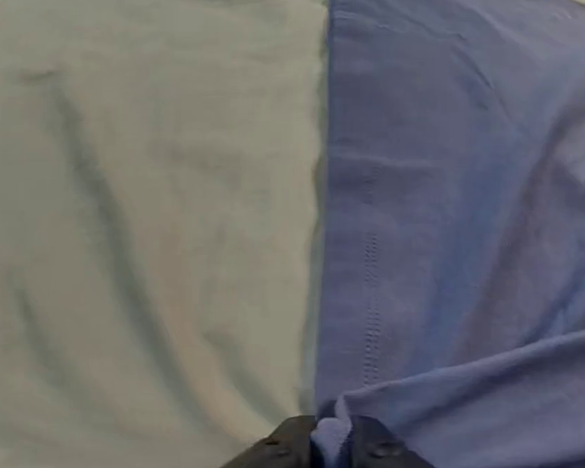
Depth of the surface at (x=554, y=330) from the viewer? About 11.5 cm from the camera.
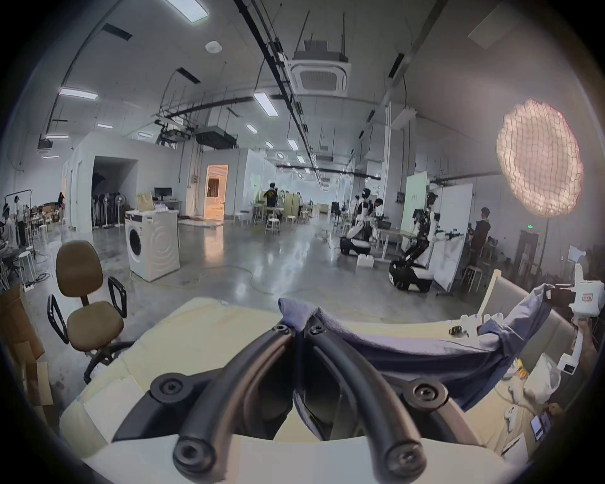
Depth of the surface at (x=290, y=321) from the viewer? About 9.5 cm from the camera.
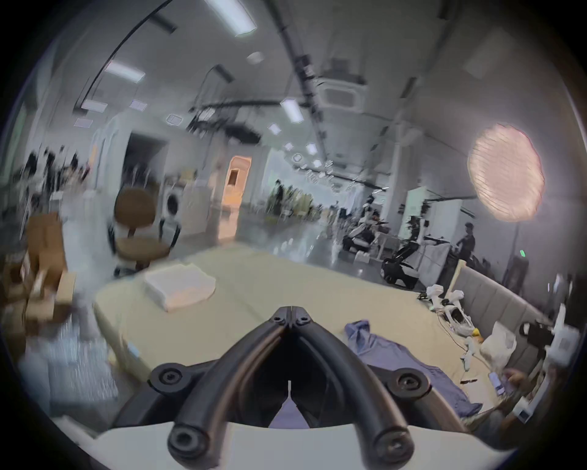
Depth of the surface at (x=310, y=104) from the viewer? About 375.9 cm from the camera.
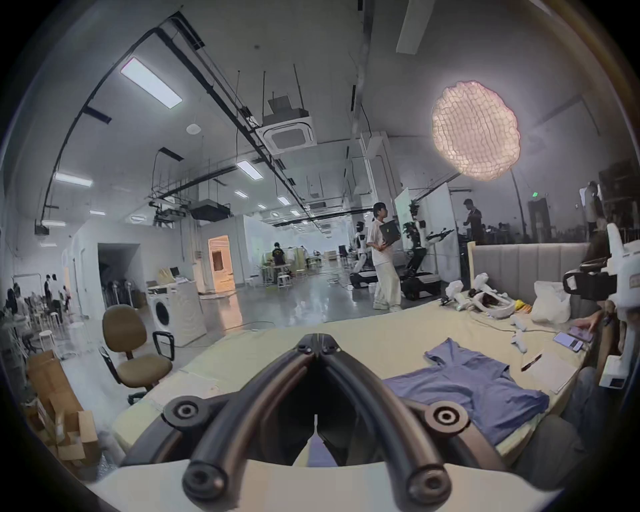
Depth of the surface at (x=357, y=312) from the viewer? About 274.5 cm from the camera.
